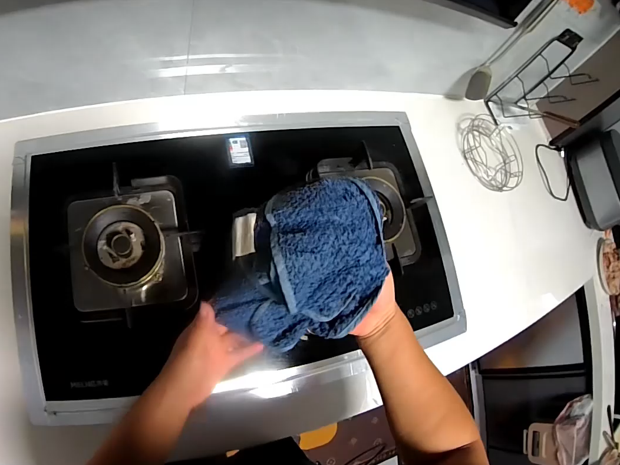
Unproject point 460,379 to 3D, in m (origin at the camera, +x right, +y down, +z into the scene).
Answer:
(0.721, 0.668, 1.482)

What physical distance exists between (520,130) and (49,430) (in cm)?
133.1

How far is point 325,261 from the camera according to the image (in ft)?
0.972

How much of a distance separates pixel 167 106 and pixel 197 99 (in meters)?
0.060

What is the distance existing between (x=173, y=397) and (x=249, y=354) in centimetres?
10.9

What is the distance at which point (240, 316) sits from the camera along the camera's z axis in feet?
1.161

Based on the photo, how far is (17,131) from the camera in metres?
0.468

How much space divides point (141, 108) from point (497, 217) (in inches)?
31.53

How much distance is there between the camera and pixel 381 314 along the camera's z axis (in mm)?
383

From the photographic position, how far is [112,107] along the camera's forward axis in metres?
0.548

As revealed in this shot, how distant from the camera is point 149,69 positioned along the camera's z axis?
505 millimetres

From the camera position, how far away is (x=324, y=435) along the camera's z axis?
1185 mm

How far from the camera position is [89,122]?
524mm

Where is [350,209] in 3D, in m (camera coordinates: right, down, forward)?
(0.035, -0.020, 0.315)

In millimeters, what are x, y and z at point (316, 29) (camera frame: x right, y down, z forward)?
(26, -335, 544)

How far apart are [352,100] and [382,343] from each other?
561 millimetres

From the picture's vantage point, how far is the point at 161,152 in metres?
0.543
